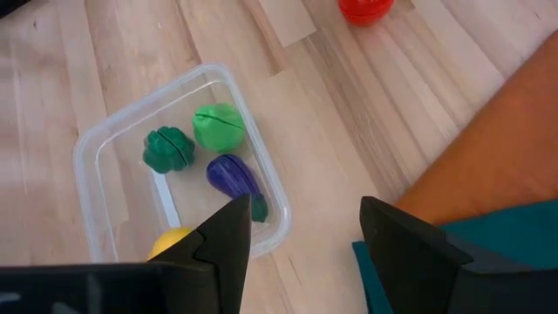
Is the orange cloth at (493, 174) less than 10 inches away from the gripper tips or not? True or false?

True.

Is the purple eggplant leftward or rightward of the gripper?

Left.

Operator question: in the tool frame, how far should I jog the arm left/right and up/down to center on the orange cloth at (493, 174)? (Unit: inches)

Right 6.5 inches / down 1.4 inches.

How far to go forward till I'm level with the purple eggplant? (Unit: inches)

5.5 inches.

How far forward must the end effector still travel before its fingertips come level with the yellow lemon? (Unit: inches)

4.7 inches.

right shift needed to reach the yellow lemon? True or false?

False.

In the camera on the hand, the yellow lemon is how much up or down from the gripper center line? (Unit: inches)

Down 3.7 inches.

